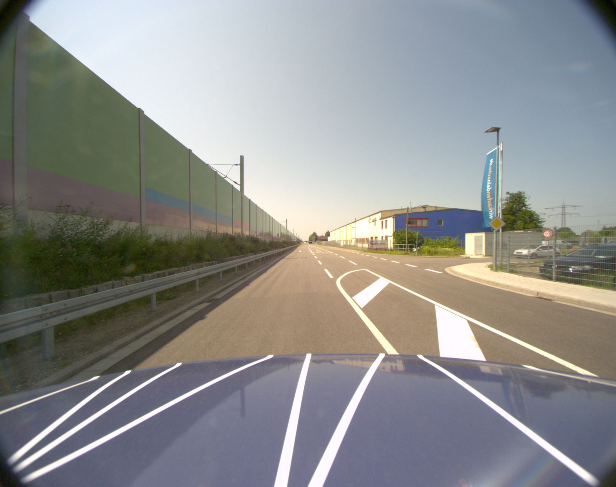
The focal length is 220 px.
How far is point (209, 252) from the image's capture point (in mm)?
11911

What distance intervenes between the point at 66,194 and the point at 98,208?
915mm

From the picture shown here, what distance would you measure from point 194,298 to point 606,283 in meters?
13.1

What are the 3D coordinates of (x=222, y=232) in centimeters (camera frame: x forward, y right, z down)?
(1727, -694, -110)

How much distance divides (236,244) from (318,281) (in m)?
10.8

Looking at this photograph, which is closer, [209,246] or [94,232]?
[94,232]

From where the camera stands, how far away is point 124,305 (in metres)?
4.05

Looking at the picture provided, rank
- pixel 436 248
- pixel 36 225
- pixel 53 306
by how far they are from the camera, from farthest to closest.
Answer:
pixel 436 248 → pixel 36 225 → pixel 53 306

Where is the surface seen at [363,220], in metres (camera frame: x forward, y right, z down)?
(60.25, 15.09, -7.11)

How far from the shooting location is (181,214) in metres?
11.5

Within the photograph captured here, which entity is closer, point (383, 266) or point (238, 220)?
point (383, 266)

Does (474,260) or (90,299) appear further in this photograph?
(474,260)

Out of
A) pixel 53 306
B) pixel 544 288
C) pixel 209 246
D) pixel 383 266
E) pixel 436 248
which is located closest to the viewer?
pixel 53 306

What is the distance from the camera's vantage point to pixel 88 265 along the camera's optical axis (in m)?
5.04

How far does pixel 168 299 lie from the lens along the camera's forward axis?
22.3ft

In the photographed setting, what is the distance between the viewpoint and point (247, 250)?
20.3 meters

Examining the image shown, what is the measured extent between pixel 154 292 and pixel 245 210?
64.7 feet

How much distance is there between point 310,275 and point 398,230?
104ft

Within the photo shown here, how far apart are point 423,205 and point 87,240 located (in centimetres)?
5510

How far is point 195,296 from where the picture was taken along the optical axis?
22.4 feet

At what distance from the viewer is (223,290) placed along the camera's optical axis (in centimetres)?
780

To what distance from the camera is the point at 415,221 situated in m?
42.1

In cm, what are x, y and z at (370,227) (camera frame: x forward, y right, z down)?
(5304, 1497, -459)
